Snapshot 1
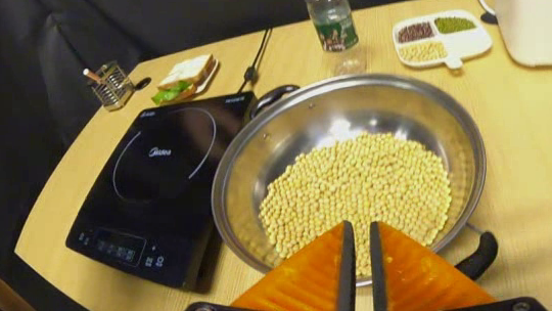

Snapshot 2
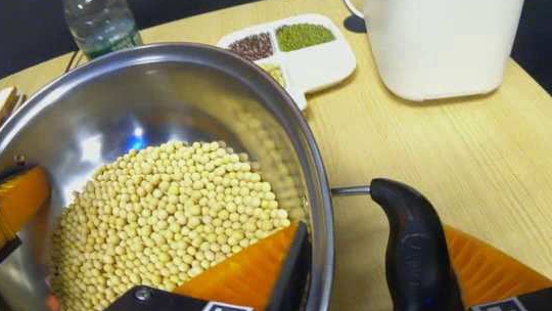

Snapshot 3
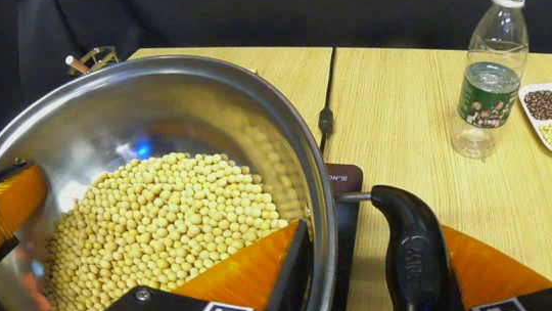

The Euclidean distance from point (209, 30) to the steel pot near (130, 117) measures 507 millimetres.
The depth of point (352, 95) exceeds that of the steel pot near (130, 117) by 221 millimetres.
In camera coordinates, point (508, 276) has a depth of 72 millimetres.
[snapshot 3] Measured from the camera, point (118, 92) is 206 millimetres away.
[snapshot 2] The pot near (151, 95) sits 201 millimetres from the camera.
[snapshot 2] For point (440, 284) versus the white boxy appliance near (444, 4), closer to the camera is point (440, 284).
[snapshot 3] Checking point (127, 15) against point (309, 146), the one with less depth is point (309, 146).
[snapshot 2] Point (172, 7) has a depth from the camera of 532 millimetres.
